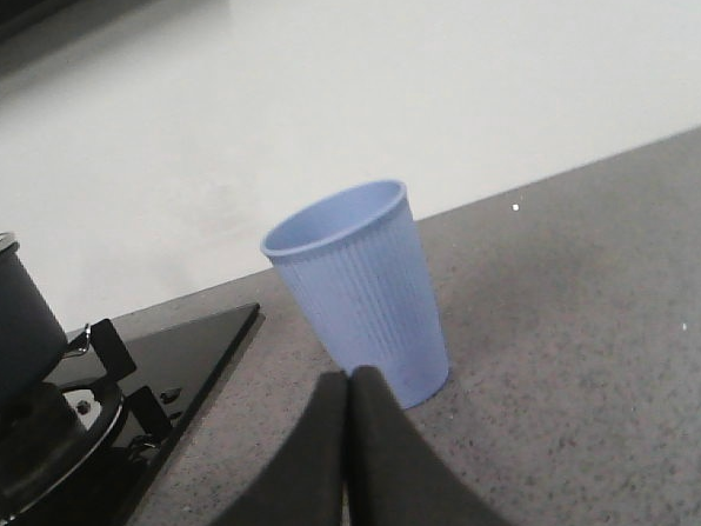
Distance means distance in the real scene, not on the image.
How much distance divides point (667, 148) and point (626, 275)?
20.2 centimetres

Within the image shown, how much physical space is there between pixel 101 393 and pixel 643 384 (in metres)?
0.37

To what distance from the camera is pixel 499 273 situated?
0.41 m

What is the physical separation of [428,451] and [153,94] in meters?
0.56

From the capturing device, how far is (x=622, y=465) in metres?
0.23

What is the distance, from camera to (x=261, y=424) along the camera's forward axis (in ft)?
1.16

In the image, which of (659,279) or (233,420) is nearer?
(659,279)

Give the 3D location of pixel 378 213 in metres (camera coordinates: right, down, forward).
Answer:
(0.013, -0.023, 0.263)

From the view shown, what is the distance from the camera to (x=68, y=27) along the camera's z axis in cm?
55.3

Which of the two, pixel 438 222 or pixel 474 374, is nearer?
pixel 474 374

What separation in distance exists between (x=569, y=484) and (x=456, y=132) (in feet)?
1.24

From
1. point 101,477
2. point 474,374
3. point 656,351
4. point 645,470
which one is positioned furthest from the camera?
point 101,477

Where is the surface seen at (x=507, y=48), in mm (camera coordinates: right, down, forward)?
(139, -189, 509)

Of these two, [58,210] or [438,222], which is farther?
[58,210]

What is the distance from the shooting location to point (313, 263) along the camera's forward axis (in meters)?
0.26

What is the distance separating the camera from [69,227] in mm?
638

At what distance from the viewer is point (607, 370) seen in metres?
0.28

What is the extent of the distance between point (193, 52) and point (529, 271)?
0.38 metres

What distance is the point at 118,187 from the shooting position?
0.61 m

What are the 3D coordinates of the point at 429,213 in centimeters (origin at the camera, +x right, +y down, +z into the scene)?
(8.0, -5.0, 57.7)

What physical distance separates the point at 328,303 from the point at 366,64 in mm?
328

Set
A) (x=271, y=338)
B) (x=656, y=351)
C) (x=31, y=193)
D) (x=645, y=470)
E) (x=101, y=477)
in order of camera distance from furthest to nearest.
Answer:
(x=31, y=193), (x=271, y=338), (x=101, y=477), (x=656, y=351), (x=645, y=470)

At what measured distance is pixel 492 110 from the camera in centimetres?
52.9
